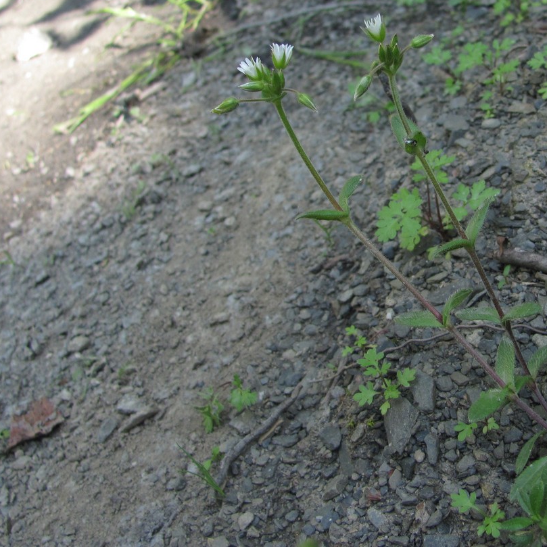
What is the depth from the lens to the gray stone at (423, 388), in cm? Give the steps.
Opposite edges: (422, 371), (422, 411)
Actual size parallel to the image plane ≈ 1.8 cm
Size in pixels = 411 - 371 = 40 px
Focal length ≈ 840 px
Depth = focal length · actual size / size in pixels = 840 · 1.8 / 40 = 37.8 cm
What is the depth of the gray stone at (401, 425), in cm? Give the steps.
Opposite edges: (413, 406), (390, 452)
Actual size parallel to the image plane ≈ 2.3 cm
Size in pixels = √((413 - 390)² + (452 - 406)²) = 51 px
Depth = focal length · actual size / size in pixels = 840 · 2.3 / 51 = 37.9 cm
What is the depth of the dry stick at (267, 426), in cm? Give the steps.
Opposite edges: (305, 378), (217, 484)
Actual size parallel to the image plane ≈ 6.5 cm
Size in pixels = √((305 - 217)² + (484 - 378)²) = 138 px
Depth = focal length · actual size / size in pixels = 840 · 6.5 / 138 = 39.6 cm
